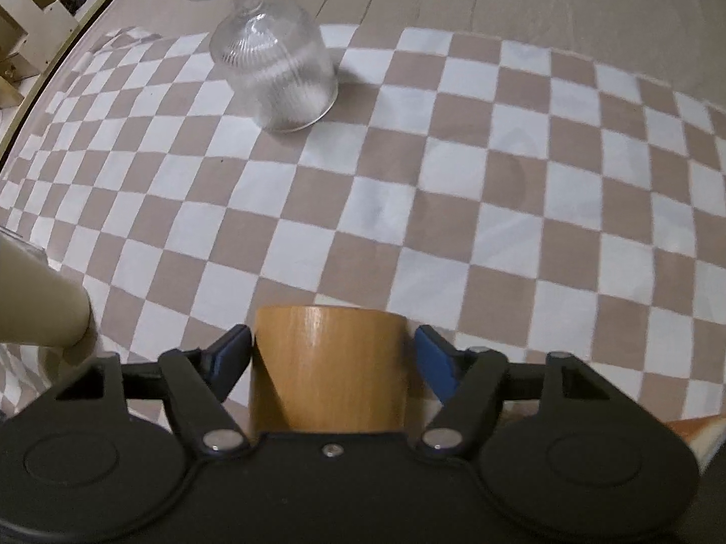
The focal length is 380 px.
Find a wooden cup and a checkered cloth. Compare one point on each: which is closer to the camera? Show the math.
Wooden cup: at (329, 368), depth ≈ 11.8 cm
Checkered cloth: at (522, 200), depth ≈ 20.0 cm
Depths: 11.8 < 20.0
Answer: wooden cup
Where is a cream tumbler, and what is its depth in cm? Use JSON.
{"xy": [21, 293], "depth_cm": 17.5}
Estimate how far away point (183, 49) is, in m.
0.326
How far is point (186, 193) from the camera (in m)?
0.258
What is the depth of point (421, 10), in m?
0.375
